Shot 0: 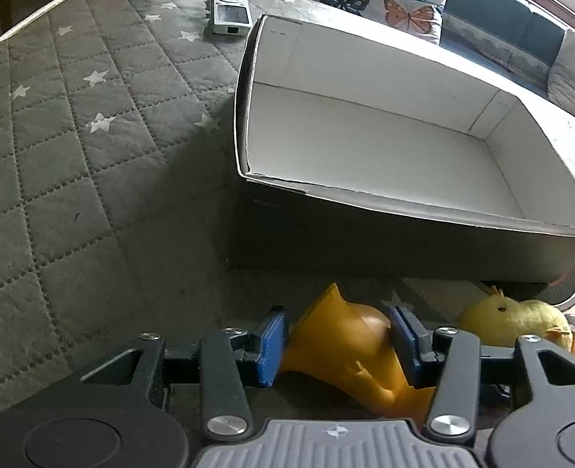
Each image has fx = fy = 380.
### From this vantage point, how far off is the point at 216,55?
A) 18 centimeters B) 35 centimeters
B)

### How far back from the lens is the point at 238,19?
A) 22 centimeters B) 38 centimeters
B)

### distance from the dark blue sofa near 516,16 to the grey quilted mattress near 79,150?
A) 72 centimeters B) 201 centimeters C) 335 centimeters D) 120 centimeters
B)

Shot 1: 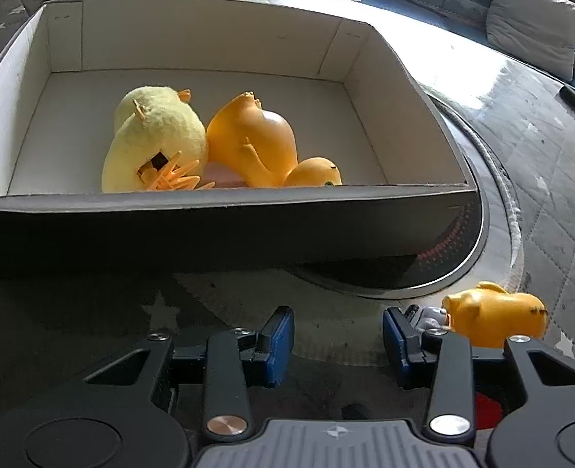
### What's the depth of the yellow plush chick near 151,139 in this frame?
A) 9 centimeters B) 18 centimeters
B)

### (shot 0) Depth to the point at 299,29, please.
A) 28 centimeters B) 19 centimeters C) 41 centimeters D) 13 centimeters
A)

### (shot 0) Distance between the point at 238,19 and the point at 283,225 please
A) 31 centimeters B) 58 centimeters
A)

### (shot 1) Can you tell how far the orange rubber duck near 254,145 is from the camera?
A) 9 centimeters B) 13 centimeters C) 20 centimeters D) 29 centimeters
C)

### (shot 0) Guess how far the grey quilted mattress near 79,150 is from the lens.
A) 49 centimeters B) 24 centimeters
B)

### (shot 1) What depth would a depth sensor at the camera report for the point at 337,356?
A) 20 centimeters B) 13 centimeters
A)

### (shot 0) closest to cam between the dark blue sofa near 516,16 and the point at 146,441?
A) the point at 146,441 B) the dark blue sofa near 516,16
A)

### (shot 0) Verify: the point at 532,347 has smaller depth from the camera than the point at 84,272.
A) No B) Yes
B)

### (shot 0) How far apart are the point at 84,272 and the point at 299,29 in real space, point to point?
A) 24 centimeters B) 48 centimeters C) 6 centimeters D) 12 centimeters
A)

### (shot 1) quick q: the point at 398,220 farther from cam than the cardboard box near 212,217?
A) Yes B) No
A)

